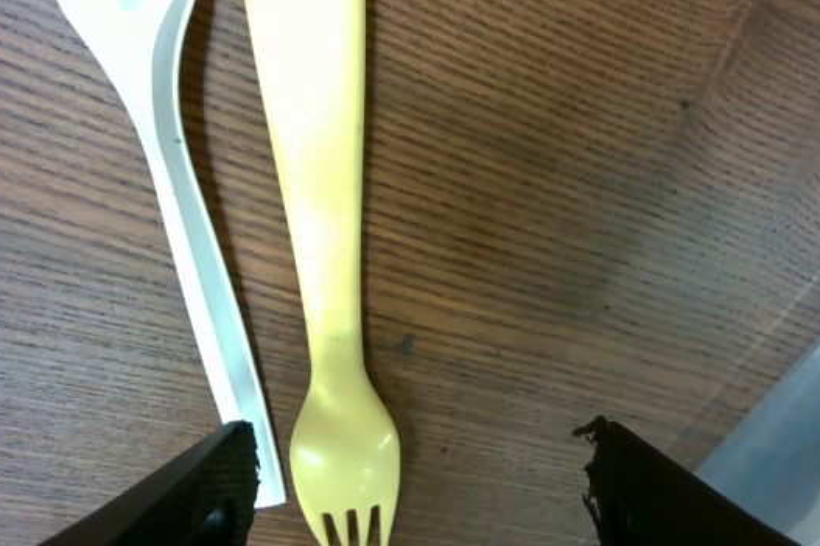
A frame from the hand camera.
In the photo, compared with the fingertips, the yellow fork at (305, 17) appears higher.
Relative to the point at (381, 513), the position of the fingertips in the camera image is higher.
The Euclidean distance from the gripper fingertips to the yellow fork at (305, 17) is 8.4 centimeters.
